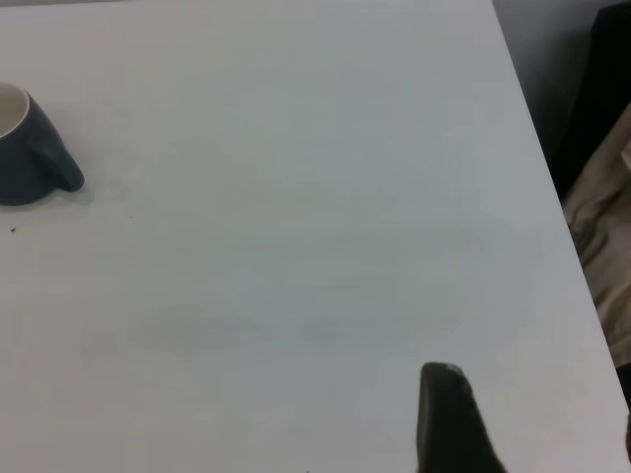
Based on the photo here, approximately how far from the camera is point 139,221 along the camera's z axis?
1.891 ft

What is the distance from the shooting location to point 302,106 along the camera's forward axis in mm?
655

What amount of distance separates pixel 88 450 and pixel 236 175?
0.284 metres

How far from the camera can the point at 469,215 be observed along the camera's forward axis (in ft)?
1.884

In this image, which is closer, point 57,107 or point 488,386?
point 488,386

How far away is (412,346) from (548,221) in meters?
0.187

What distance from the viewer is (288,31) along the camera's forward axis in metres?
0.723

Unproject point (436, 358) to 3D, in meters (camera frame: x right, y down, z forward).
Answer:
(0.104, 0.097, 0.498)

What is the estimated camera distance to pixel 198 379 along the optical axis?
49.1 centimetres

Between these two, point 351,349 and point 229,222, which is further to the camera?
point 229,222

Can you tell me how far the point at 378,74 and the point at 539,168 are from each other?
0.677 feet

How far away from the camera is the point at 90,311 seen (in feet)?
1.725

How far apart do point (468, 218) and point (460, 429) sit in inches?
19.44

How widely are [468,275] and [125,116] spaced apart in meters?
0.395

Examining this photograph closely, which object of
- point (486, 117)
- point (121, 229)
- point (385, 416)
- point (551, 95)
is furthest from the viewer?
point (551, 95)

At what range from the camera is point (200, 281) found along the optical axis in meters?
0.540

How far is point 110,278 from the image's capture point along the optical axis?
21.39 inches

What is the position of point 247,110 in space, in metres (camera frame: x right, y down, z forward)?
(-0.068, -0.142, 0.653)

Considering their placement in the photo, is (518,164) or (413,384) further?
(518,164)

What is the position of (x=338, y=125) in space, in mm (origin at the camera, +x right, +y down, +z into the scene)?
(30, -124, 639)

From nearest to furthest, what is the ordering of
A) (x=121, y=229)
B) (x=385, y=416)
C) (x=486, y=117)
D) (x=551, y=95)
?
(x=385, y=416), (x=121, y=229), (x=486, y=117), (x=551, y=95)

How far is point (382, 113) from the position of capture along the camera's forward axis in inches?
25.48

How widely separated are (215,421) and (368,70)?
42.1 centimetres
